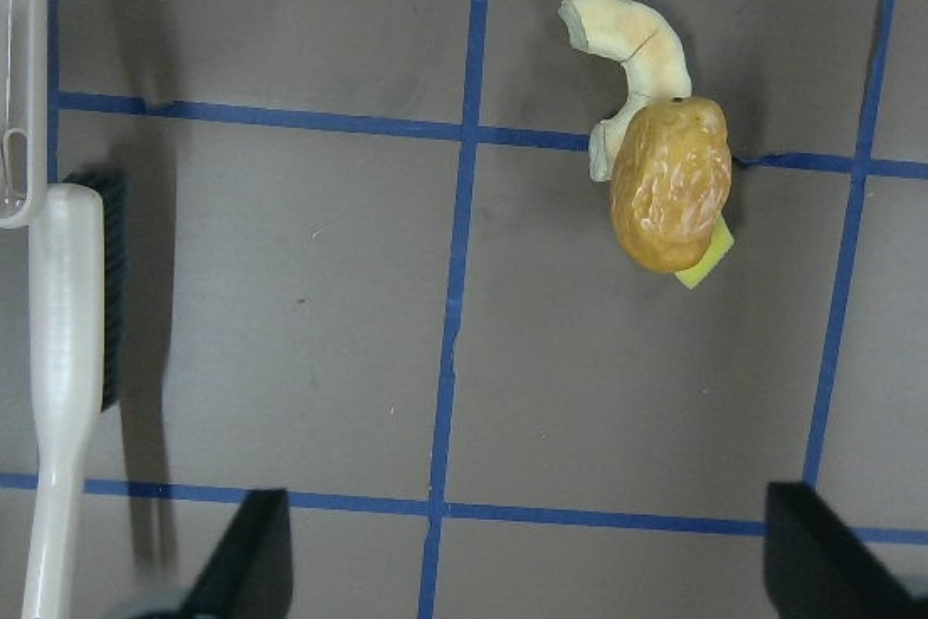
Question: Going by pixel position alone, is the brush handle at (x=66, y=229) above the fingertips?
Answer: yes

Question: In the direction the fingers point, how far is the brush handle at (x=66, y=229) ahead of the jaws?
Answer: ~243 millimeters

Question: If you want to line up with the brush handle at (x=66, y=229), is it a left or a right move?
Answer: left

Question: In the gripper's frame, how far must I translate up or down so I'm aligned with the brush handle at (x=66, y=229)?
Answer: up by 30 millimeters

